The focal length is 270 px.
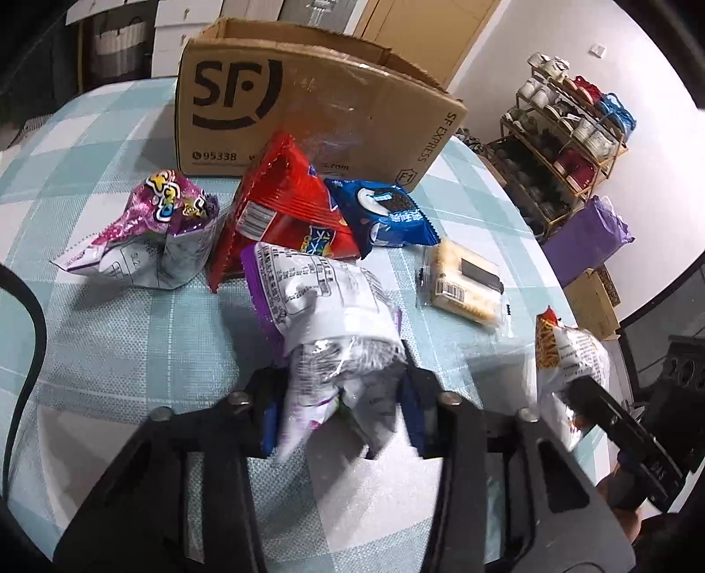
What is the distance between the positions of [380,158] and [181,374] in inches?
8.42

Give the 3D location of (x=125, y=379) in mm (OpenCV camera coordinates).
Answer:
(-117, 52, 103)

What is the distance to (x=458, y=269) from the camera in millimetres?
199

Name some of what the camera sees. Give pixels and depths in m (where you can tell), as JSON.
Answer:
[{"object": "stiff red crinkle-edged triangular pouch", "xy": [281, 206]}, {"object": "squashed pink-and-silver glossy bag", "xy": [162, 233]}, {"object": "silver-and-purple foil snack bag", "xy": [326, 309], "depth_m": 0.097}, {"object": "open brown corrugated cardboard box", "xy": [307, 106], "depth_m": 0.160}, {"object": "teal-and-white checked woven tablecloth", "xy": [109, 330]}, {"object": "flat clear-wrapped pale wafer block", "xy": [463, 282]}]

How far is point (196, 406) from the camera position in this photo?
4.45 inches

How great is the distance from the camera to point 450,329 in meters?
0.182

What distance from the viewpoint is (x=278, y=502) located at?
0.099 metres

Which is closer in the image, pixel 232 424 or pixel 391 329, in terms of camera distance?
pixel 232 424

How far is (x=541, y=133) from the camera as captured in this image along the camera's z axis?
1326 mm

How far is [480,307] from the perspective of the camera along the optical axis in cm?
18.5

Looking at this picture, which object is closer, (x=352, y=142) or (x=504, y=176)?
(x=352, y=142)

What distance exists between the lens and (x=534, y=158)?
4.757 feet

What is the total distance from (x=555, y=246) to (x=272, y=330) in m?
1.861

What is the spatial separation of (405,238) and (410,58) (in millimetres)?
2489

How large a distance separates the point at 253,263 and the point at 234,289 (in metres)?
0.054

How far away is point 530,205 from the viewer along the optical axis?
1.460 m

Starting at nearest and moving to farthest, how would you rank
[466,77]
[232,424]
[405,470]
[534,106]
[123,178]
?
[232,424] → [405,470] → [123,178] → [534,106] → [466,77]

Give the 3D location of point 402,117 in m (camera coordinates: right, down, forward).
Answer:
(0.044, -0.127, 0.182)
